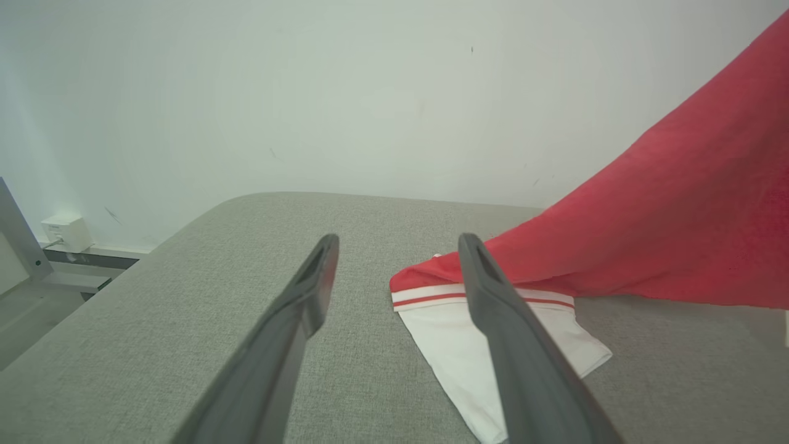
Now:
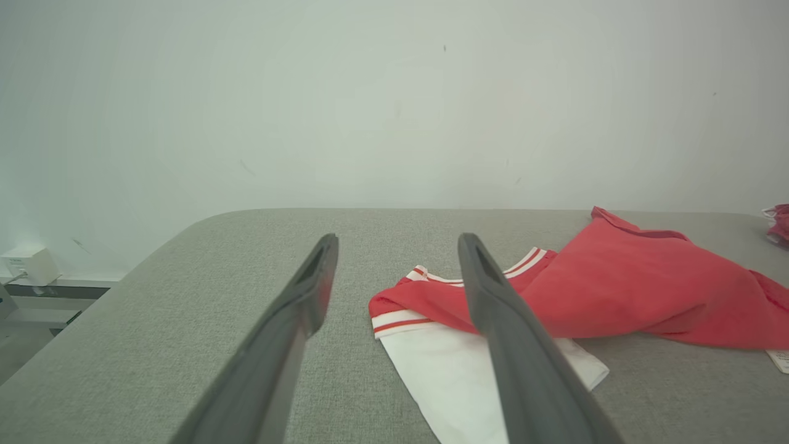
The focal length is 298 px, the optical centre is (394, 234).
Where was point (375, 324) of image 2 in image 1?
[393, 298]
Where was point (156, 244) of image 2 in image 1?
[185, 220]
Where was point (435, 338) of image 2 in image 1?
[449, 312]
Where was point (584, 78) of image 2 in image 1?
[610, 83]
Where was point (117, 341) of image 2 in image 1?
[159, 296]
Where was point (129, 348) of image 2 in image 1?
[170, 302]
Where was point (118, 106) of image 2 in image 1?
[159, 87]
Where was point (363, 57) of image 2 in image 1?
[394, 52]
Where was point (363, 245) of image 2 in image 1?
[384, 229]
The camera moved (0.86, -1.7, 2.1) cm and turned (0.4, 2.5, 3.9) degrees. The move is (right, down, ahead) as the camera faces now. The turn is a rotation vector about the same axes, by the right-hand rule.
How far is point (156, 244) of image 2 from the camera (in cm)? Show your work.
Match in image 1: (185, 220)
Lens distortion: small
Corrected for the turn = (185, 220) rotated by (-0.4, -2.5, -3.9) degrees = (165, 237)
Disparity in x = 165 - 156 = 9 px, too small to triangulate
Depth ~ 68.6 cm
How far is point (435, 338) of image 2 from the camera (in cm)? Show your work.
Match in image 1: (449, 312)
Lens distortion: small
Corrected for the turn = (449, 312) rotated by (-0.4, -2.5, -3.9) degrees = (441, 310)
Disparity in y = 310 - 338 = -28 px
Pixels from centre = 310 - 234 = 76 px
Depth = (focal length * move down - pixels from centre * move ahead) / disparity = (298 * (-1.7) - 76 * 2.1) / (-28) = (-506.6 - 159.6) / (-28) = -666.2 / (-28) = 23.8 cm
